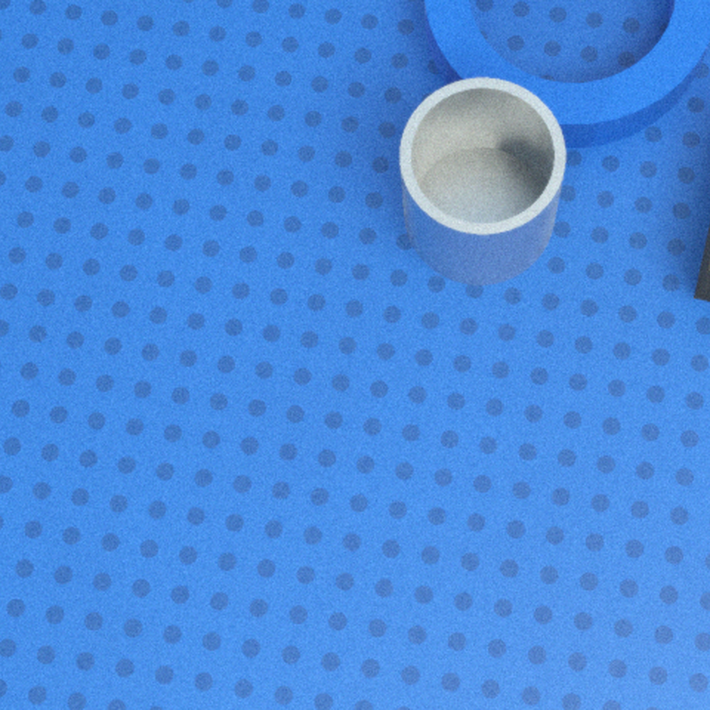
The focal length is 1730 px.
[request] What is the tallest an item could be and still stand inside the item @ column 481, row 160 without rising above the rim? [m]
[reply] 0.056
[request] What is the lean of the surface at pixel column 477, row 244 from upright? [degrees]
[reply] 0
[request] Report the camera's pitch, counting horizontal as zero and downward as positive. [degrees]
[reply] 76
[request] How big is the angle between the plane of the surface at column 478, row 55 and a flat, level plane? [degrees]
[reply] 0
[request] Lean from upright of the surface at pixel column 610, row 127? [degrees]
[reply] 0
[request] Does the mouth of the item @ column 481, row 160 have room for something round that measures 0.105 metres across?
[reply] no
